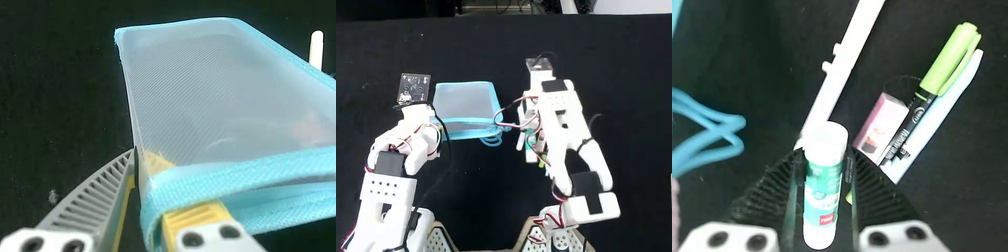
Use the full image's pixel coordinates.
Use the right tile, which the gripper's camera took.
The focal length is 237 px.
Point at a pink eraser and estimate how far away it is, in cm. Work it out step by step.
Pixel: (879, 126)
Opposite edges: (867, 119), (893, 135)
Span in pixels = √((893 - 867)² + (135 - 119)²) = 31 px
Real span ≈ 2.0 cm
Distance = focal length × real span / span in pixels = 237 × 2.0 / 31 = 15.3 cm
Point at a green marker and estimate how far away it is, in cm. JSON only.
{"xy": [940, 74], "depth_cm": 14.2}
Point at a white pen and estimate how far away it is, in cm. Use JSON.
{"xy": [843, 69], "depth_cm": 14.2}
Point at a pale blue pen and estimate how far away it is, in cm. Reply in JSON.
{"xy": [945, 110], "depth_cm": 15.2}
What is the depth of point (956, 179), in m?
0.184
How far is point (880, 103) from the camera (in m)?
0.151
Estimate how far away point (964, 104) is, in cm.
15.8
